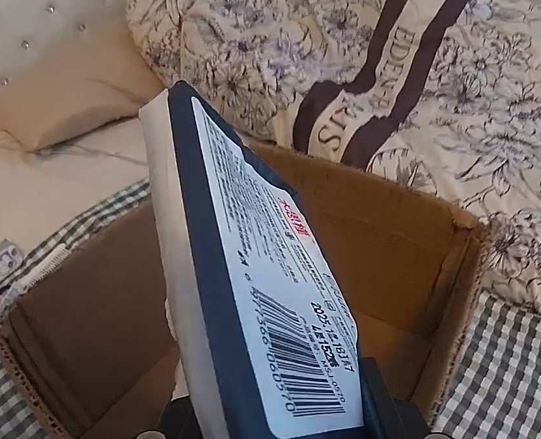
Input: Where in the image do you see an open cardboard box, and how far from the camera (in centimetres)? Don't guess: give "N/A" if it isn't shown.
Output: <431, 242>, 29.3 cm
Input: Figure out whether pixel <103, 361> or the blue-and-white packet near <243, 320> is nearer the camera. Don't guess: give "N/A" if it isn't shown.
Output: The blue-and-white packet near <243, 320>.
